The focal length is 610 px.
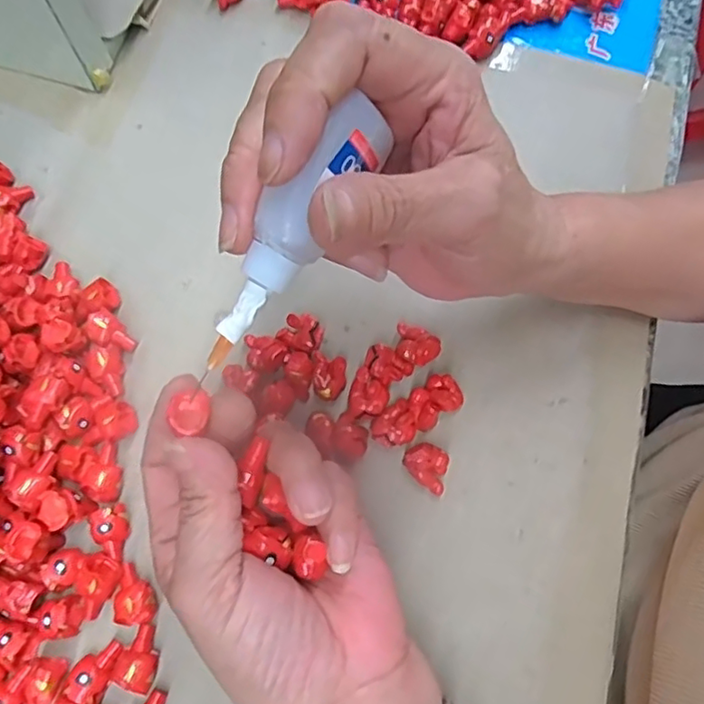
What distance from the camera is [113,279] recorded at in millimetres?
316

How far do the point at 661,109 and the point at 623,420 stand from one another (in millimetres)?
193

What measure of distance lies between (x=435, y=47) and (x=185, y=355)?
0.185m

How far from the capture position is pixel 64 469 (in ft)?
0.908

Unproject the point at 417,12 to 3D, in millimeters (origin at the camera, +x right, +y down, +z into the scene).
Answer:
(38, -195, 348)

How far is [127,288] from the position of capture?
314 millimetres

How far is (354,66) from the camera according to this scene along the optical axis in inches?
6.32

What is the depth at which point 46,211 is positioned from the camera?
33.4 cm

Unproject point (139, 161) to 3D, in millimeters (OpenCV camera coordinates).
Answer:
(-118, -106, 337)

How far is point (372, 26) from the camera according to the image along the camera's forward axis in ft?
0.527

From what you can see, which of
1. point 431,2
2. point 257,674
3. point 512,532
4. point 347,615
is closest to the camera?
point 257,674

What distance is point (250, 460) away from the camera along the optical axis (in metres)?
0.224

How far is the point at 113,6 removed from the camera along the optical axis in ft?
1.149

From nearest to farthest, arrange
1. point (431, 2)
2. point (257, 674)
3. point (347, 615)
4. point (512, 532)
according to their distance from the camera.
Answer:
point (257, 674) < point (347, 615) < point (512, 532) < point (431, 2)

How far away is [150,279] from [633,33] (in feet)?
1.056

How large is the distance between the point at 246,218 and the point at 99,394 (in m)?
0.159

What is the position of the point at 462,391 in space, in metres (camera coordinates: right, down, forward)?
(0.054, 0.019, 0.295)

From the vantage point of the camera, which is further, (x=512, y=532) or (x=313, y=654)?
(x=512, y=532)

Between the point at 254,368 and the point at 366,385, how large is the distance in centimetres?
5.4

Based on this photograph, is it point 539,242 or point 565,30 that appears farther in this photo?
point 565,30

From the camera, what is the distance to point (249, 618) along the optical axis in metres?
0.191

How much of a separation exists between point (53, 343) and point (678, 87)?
38.1 centimetres

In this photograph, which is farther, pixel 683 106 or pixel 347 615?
pixel 683 106
